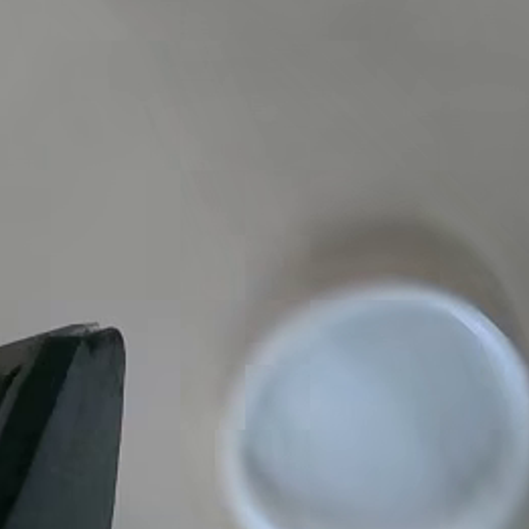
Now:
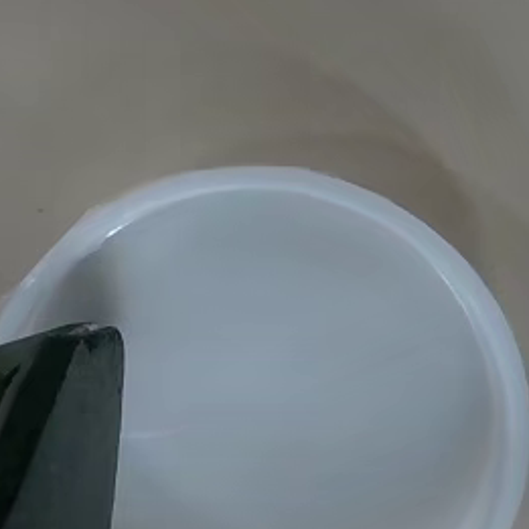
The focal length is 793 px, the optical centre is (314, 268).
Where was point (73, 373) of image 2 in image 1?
on the gripper
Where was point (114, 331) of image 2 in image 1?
on the gripper
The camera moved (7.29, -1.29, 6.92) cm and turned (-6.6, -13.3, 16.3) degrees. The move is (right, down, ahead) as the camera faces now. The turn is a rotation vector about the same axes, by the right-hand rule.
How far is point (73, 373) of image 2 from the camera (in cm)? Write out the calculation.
In image 1: it moves with the camera, so can't triangulate
Depth: about 7.5 cm
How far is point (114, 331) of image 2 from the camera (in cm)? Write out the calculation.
In image 1: it moves with the camera, so can't triangulate
Depth: about 9.2 cm
